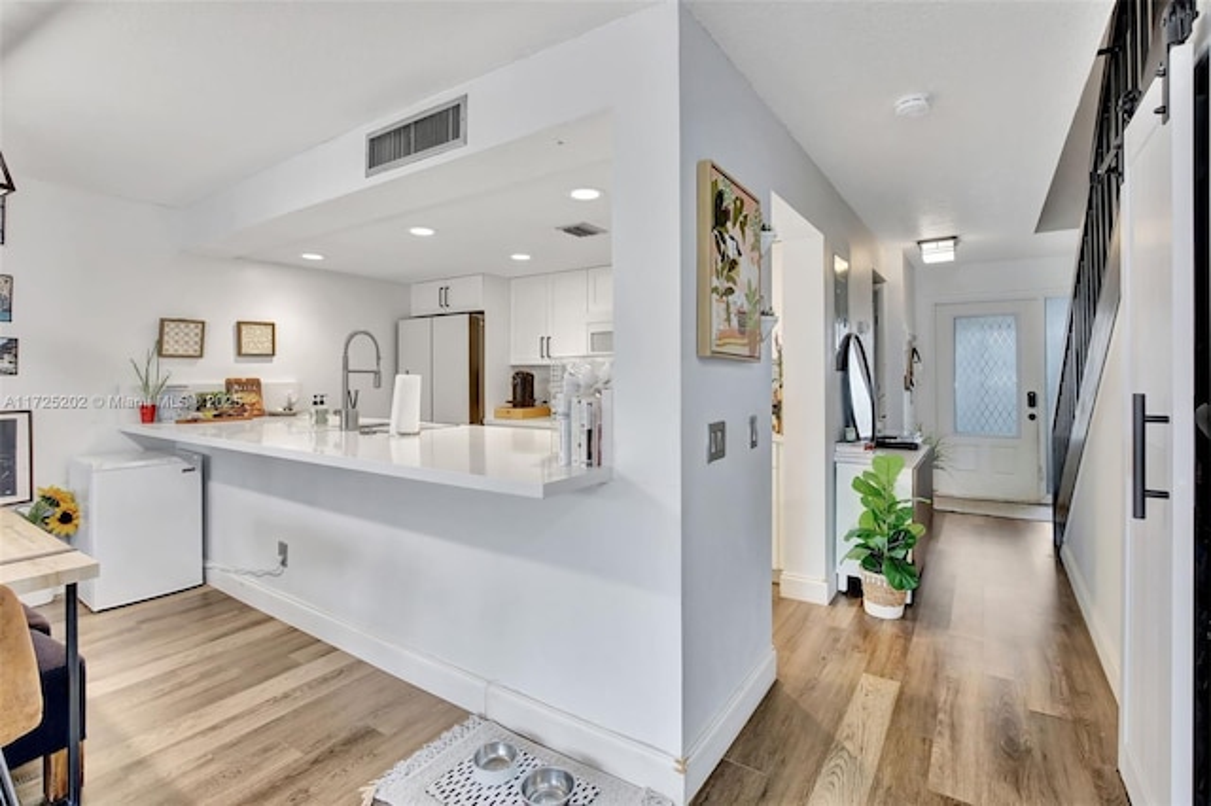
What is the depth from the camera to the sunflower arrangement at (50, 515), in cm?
276.0
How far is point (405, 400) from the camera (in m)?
2.654
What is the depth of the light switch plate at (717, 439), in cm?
192.6
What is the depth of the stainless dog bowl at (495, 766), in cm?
184.1
